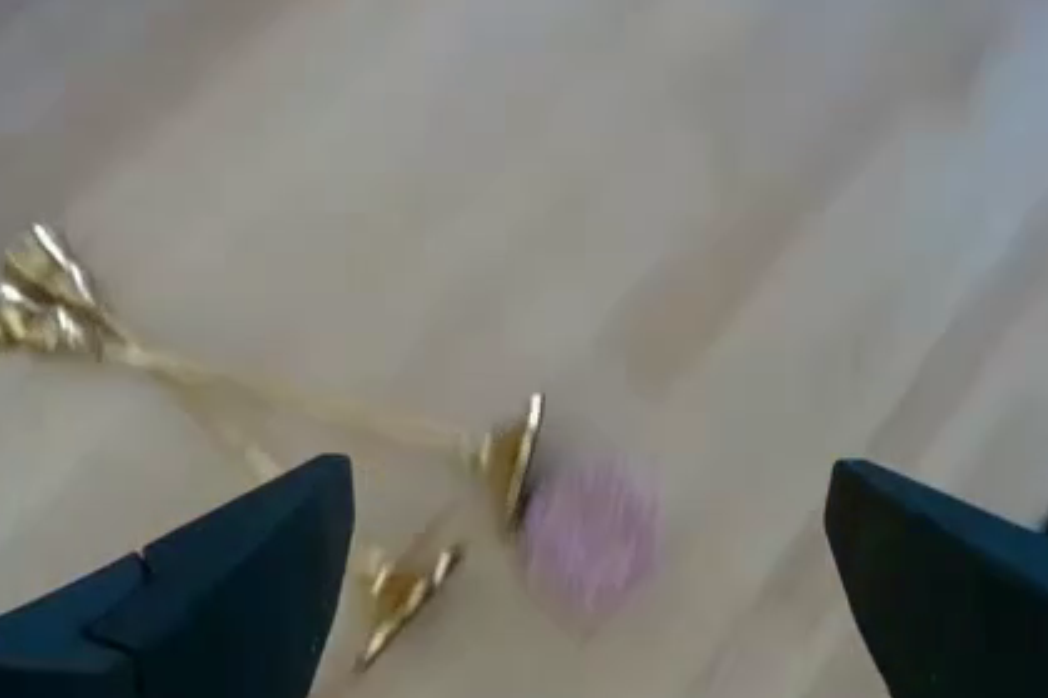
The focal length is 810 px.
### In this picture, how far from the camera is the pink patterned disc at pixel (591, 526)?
about 34.5 cm

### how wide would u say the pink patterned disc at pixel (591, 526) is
about 6.3 cm

